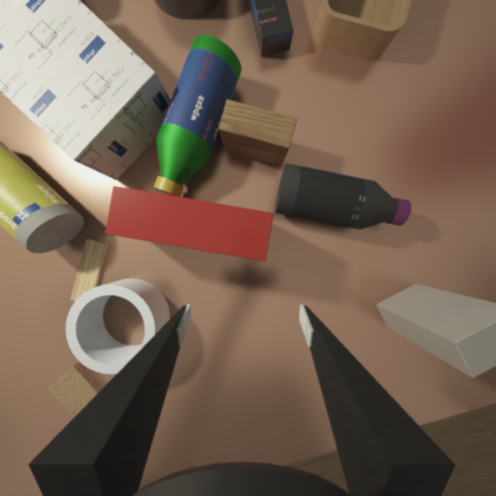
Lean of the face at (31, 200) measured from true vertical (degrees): 51
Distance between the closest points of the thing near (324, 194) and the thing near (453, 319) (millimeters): 81
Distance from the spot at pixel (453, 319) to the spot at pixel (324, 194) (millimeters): 160
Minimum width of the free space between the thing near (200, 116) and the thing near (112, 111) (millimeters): 4
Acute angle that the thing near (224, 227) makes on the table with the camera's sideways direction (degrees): 10
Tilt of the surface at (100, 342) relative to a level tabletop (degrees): 90
